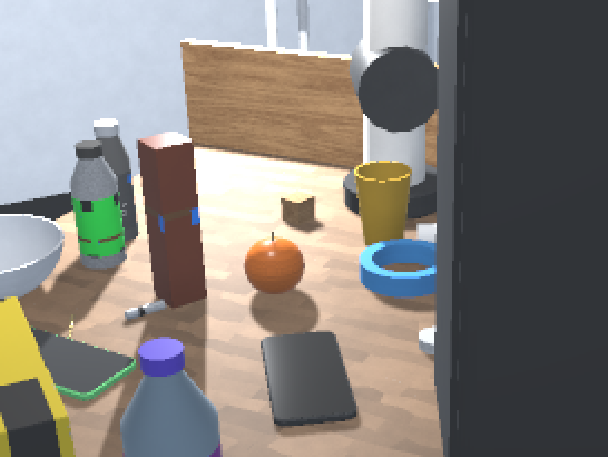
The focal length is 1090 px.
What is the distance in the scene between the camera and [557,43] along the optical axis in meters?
0.718

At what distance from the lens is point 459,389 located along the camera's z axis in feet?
2.713

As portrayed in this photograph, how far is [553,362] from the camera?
2.671 ft

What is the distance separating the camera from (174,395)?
72.7 cm

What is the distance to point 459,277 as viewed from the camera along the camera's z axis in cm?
79.3
